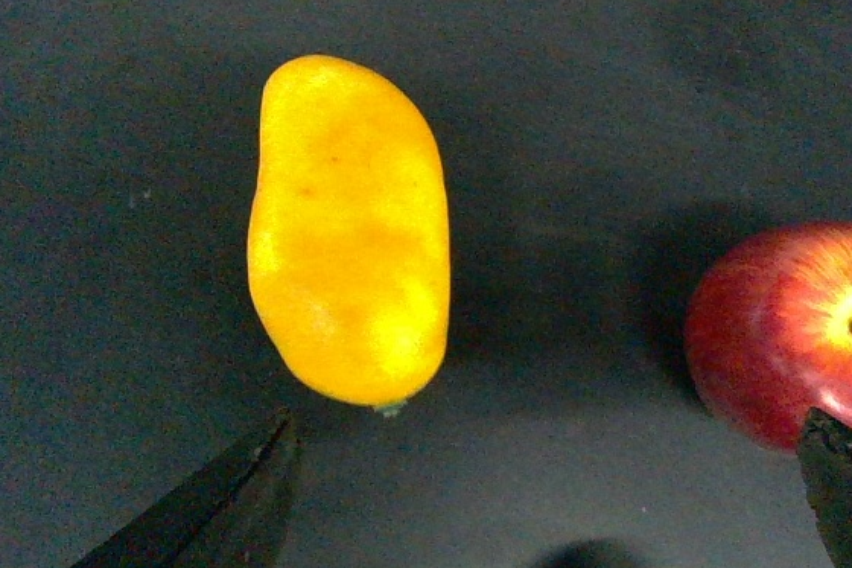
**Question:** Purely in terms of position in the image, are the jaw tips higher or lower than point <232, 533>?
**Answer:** higher

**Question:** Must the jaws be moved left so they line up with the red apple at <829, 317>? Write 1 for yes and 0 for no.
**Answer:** 0

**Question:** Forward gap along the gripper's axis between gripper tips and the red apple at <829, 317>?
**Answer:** approx. 70 mm

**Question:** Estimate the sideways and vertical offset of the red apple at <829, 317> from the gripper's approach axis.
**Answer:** right: 90 mm / down: 24 mm

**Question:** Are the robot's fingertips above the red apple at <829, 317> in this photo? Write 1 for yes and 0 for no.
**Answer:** 0

